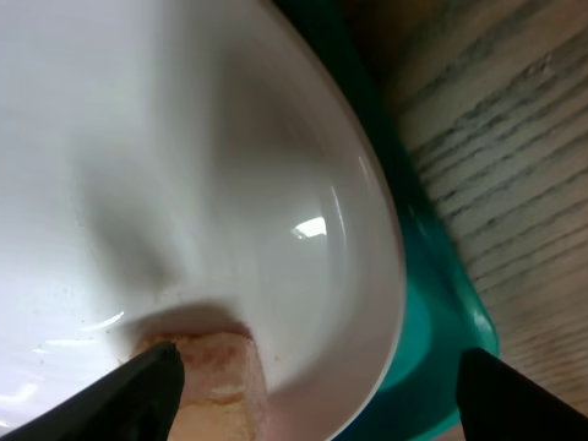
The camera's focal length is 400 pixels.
(1) Robot, how far up or down in your own frame do you need to shift to line up with the white plate seen at (x=157, y=200)? Answer in centimetres. Reply in plain English.
Solution: The up/down move of the end effector in its own frame that lines it up with the white plate seen at (x=157, y=200) is 3.5 cm up.
(2) how far is the white plate seen at (x=157, y=200) off the gripper centerline, left or right? Answer in centimetres. Reply in plain English.
Solution: The lateral shift required before the jaws line up with the white plate seen at (x=157, y=200) is 3.9 cm to the left.
(3) From the fingertips, how far forward (along the gripper axis) is the white plate seen at (x=157, y=200)? Answer in centimetres. Reply in plain English.
Solution: The approach-axis offset between the TCP and the white plate seen at (x=157, y=200) is 1.7 cm.
